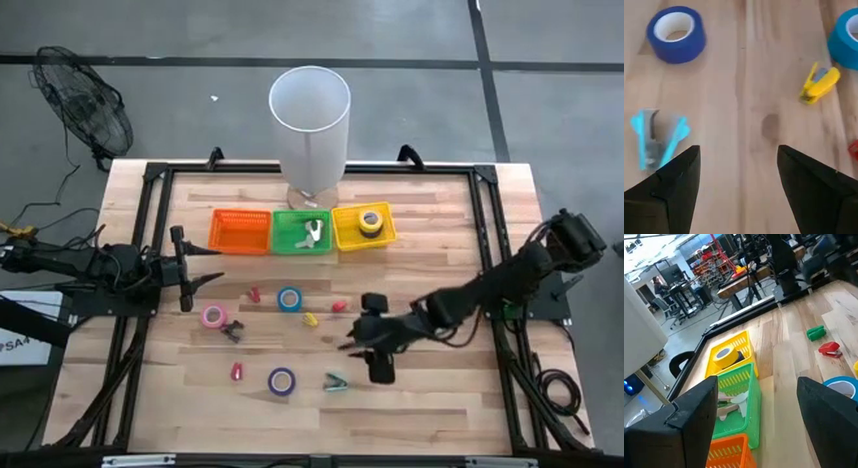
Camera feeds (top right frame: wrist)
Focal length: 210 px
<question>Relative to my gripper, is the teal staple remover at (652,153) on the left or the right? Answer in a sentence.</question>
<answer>With respect to the fingers, the teal staple remover at (652,153) is located on the left.</answer>
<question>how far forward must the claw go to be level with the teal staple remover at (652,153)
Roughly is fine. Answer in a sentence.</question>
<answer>Moving straight along its axis, the tool tip reaches the level of the teal staple remover at (652,153) after 6 centimetres.</answer>
